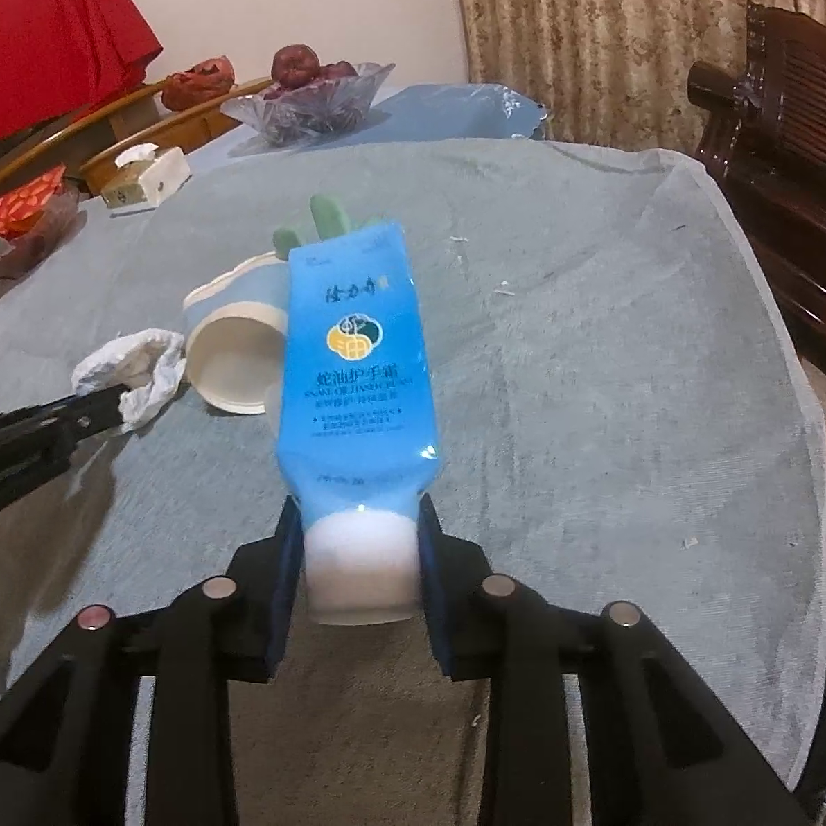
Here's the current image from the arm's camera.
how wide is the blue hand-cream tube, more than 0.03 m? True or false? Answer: True.
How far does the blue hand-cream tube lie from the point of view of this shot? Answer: 0.131 m.
